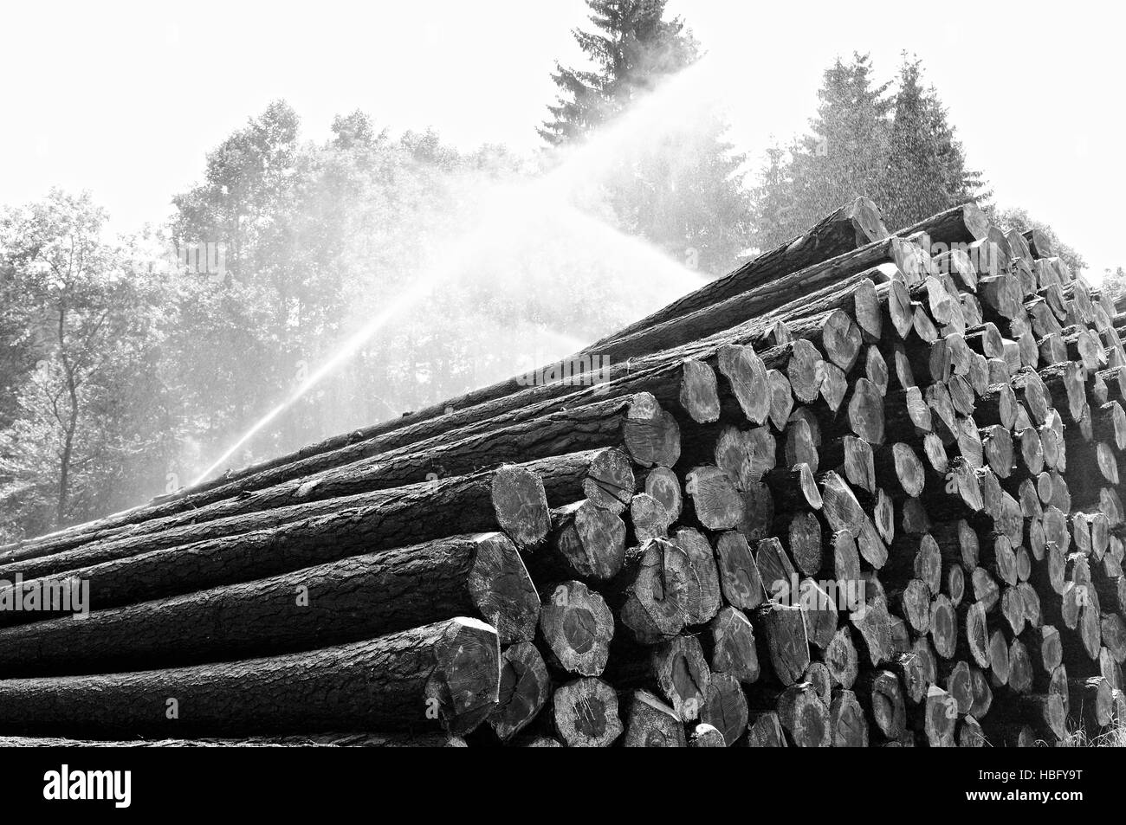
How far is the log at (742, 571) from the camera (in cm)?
395.3
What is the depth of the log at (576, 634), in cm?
319.7
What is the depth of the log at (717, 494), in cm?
396.3
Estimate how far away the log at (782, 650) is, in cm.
393.4
